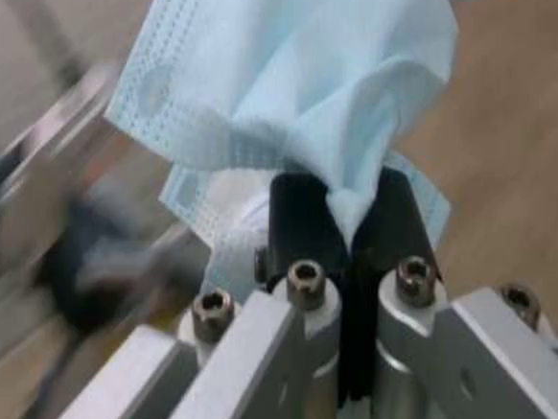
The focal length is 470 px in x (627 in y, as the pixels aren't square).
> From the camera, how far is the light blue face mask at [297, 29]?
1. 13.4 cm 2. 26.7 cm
1
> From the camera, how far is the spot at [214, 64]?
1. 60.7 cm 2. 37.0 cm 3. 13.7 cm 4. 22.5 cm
3
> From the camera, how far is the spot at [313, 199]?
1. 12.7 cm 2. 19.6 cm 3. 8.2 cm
1
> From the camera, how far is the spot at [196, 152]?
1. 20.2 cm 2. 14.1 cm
2
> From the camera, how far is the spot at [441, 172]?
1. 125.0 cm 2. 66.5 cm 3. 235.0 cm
2
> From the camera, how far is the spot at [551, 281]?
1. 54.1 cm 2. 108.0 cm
1
